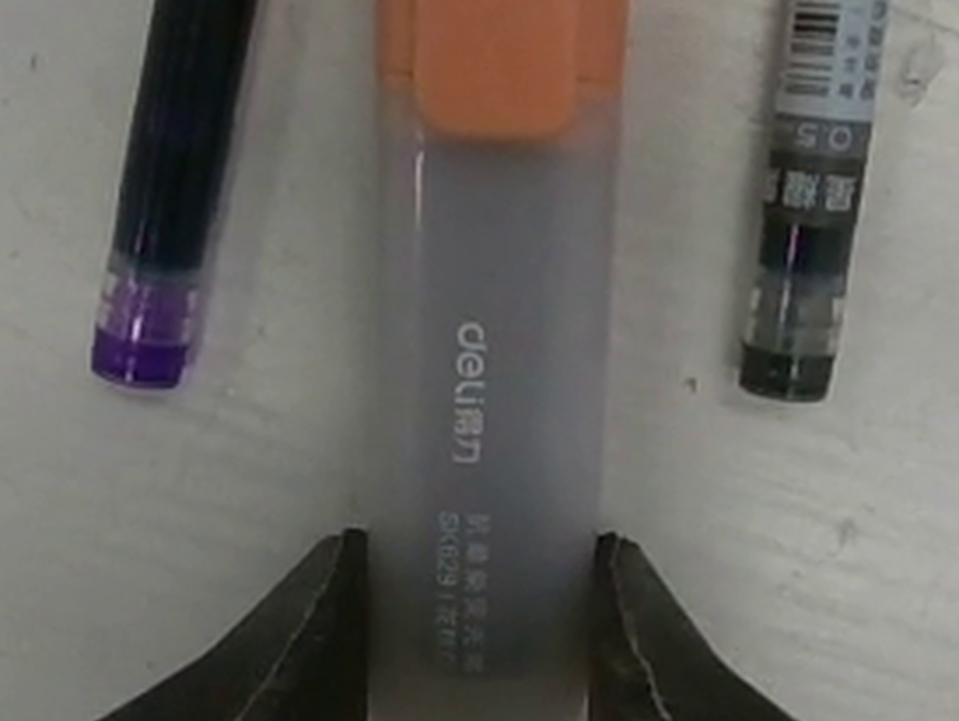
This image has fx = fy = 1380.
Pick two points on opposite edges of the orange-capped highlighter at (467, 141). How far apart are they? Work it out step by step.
Real size ≈ 2.1 cm
Opposite edges: (387, 140), (614, 143)
Size in the image = sqrt((614 - 387)^2 + (143 - 140)^2) = 227 px
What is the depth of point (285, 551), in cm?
15.0
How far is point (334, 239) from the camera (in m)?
0.14
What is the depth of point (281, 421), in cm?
14.7
